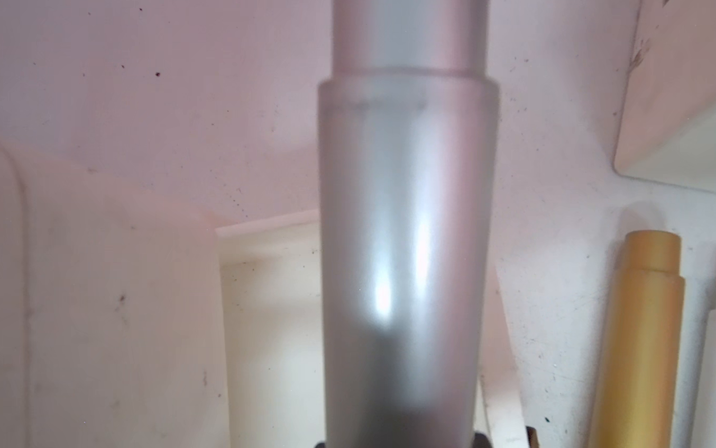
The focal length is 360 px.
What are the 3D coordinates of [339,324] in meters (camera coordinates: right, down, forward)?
(-0.003, 0.016, 0.059)

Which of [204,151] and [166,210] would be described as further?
[204,151]

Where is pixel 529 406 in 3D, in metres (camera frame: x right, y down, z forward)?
(0.101, 0.100, 0.191)

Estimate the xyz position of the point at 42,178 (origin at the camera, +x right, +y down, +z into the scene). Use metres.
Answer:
(-0.078, -0.010, 0.099)

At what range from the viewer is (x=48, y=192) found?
0.324ft

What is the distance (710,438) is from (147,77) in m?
0.405

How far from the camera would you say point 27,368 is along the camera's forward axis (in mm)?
86

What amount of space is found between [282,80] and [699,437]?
1.033ft

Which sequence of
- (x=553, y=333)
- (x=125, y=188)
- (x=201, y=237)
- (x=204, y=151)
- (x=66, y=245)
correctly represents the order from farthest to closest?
(x=204, y=151)
(x=553, y=333)
(x=201, y=237)
(x=125, y=188)
(x=66, y=245)

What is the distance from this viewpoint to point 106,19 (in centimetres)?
30.2

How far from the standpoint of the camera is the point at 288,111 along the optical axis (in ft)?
0.837

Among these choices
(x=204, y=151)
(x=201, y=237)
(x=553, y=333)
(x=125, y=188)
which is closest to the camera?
(x=125, y=188)

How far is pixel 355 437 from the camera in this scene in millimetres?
59

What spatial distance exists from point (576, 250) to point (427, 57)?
0.632 ft

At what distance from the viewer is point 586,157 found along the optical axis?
0.677ft

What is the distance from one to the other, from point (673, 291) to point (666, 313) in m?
0.012

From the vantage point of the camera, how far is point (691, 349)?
177 mm

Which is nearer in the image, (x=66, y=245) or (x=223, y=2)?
(x=66, y=245)

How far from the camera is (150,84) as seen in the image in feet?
0.930

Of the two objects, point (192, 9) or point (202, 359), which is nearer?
point (202, 359)

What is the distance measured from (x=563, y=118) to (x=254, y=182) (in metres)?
0.203

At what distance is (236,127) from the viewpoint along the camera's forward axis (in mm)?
262
